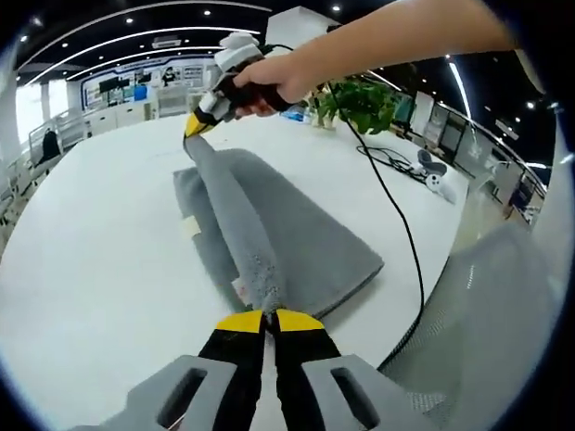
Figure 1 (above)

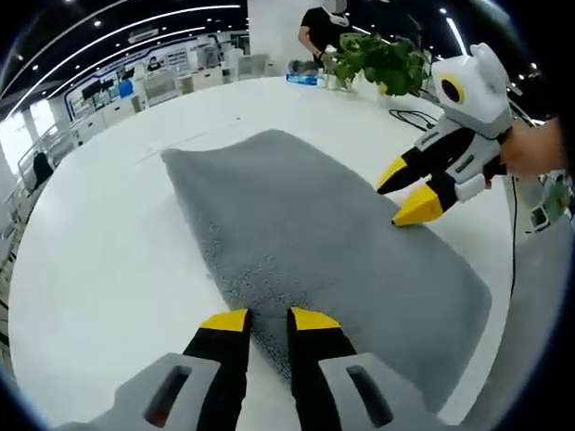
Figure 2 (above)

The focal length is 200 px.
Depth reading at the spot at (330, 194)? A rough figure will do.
19 cm

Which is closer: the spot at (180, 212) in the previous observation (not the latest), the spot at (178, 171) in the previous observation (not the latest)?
The spot at (180, 212) in the previous observation (not the latest)

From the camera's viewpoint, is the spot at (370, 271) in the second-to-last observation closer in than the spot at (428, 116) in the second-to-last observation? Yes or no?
Yes

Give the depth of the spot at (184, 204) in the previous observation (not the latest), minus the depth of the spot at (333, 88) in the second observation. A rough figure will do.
-40 cm

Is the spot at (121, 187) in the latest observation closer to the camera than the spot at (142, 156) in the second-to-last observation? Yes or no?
Yes

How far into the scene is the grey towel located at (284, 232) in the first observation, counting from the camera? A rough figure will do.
24 cm

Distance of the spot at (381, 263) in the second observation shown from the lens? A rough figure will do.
14 cm

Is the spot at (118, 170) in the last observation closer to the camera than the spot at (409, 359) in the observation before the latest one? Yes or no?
No

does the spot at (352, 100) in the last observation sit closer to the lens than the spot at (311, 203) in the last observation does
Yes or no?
No

